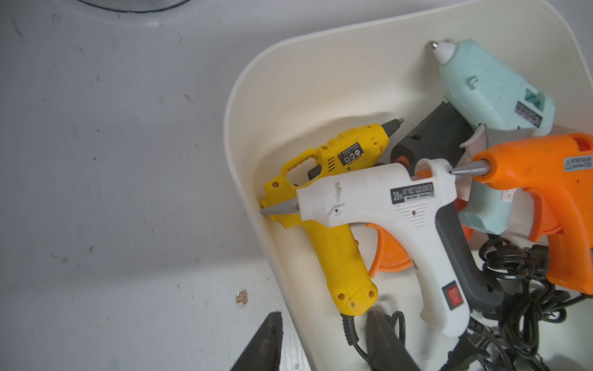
distance camera point [157, 84]
A rough figure will do. 17 cm
distance camera point [496, 119]
A rough figure will do. 14 cm
distance camera point [111, 20]
A rough figure will do. 17 cm
distance camera point [392, 101]
A rough figure will do. 18 cm
distance camera point [292, 228]
A rough figure will do. 17 cm
distance camera point [298, 22]
A rough figure will do. 20 cm
Depth estimate for point [122, 319], please. A rough figure will do. 14 cm
